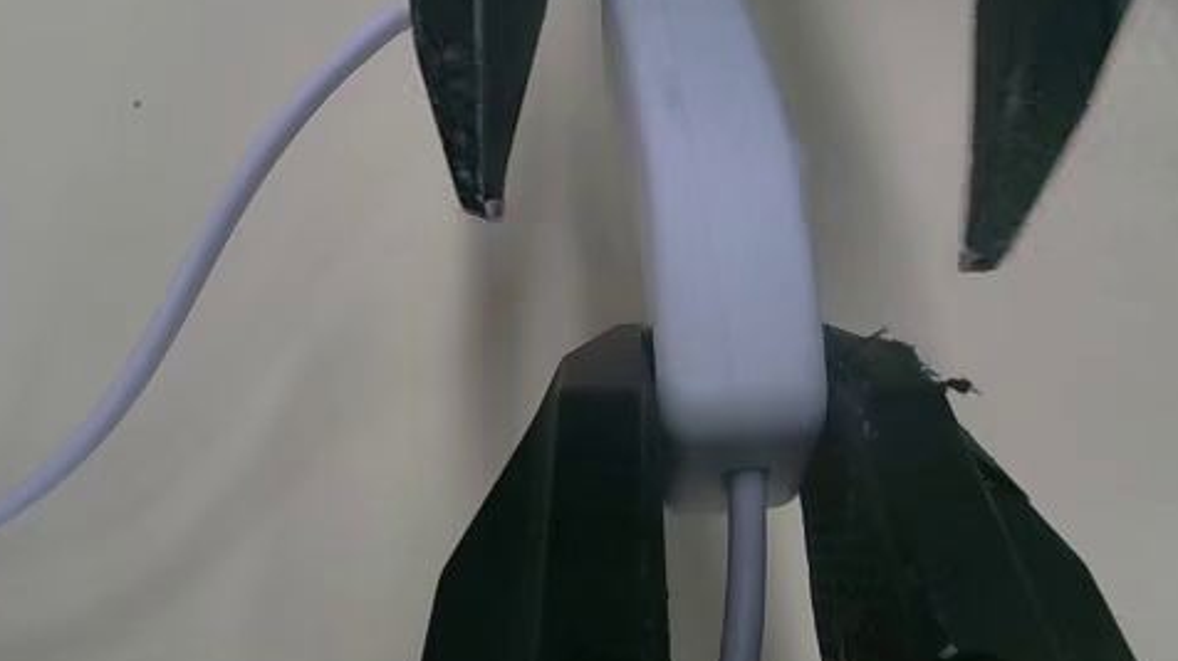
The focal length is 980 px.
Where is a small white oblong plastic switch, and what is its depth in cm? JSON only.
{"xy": [731, 276], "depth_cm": 7.9}
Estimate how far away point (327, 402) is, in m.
0.18
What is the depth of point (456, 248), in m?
0.20
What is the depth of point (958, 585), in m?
0.06
